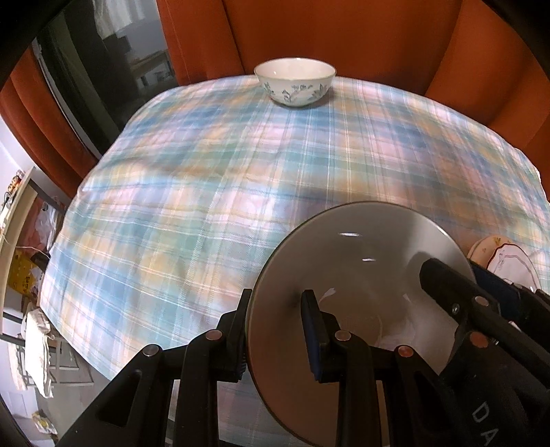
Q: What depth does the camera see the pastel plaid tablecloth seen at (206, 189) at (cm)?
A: The pastel plaid tablecloth seen at (206, 189) sits about 23.0cm away.
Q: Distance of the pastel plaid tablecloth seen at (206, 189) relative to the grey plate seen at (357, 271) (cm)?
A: The distance is about 18.7cm.
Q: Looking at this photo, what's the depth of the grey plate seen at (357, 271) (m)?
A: 0.119m, roughly.
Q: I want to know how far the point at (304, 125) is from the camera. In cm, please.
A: About 27.3cm.
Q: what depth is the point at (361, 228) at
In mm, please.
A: The depth is 108mm.
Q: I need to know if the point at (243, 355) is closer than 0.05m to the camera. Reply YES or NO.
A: NO
